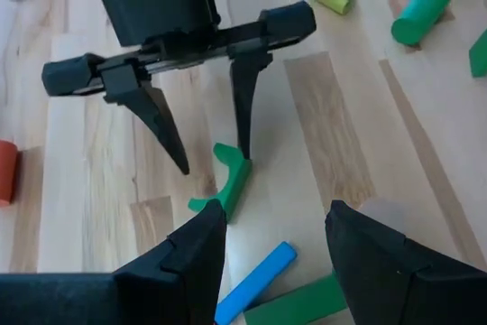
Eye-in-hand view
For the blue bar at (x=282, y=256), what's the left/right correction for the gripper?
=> Right 15 millimetres
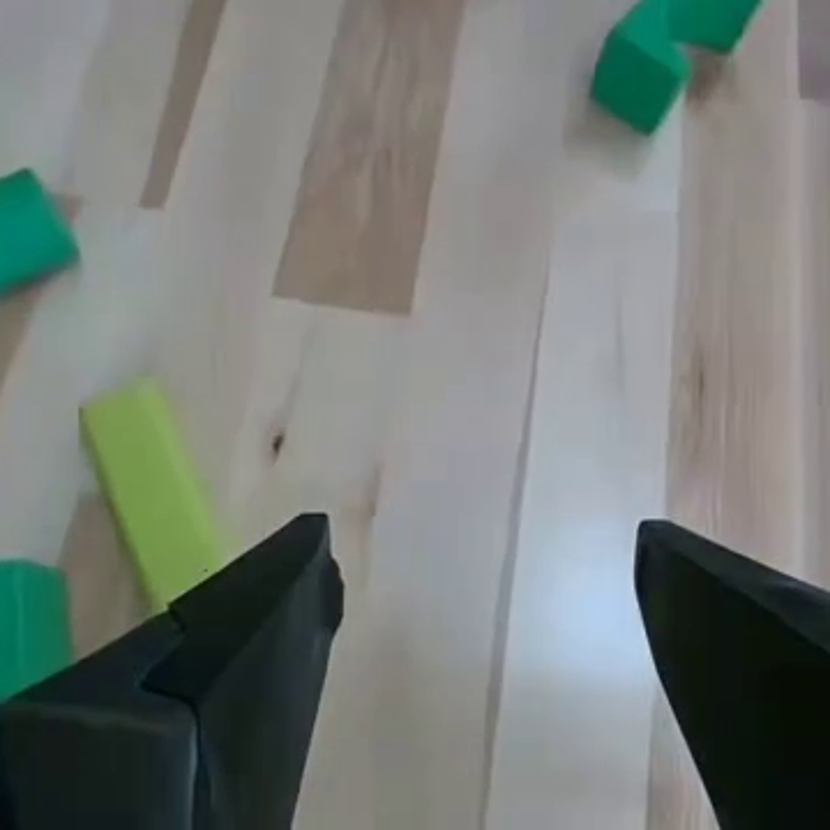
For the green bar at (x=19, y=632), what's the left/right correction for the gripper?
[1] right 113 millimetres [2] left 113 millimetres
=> 2
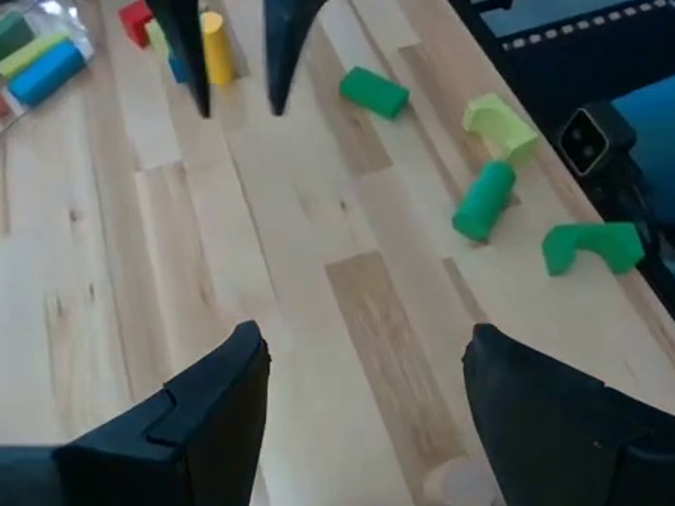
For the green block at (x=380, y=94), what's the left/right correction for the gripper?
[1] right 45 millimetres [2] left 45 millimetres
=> 1
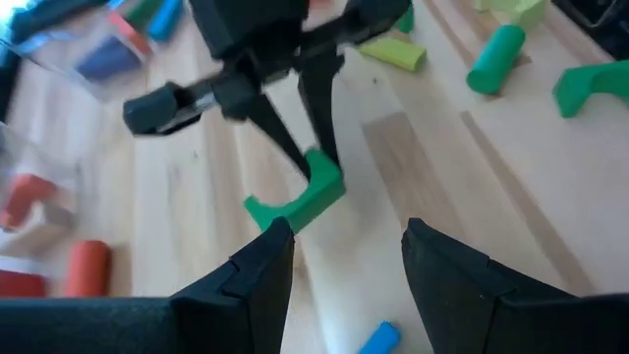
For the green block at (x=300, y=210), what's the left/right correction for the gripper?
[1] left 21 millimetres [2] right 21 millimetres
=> 1
